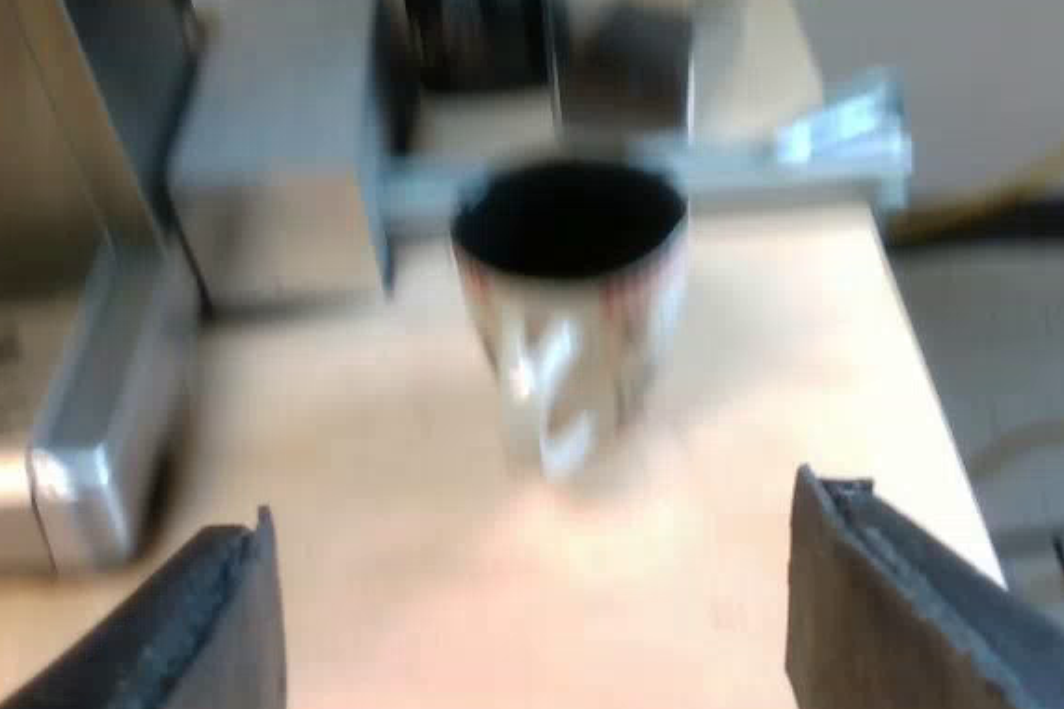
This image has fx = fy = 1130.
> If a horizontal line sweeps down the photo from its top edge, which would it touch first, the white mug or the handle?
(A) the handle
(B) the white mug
(B) the white mug
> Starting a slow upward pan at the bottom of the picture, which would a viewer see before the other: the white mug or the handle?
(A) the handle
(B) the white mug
(A) the handle
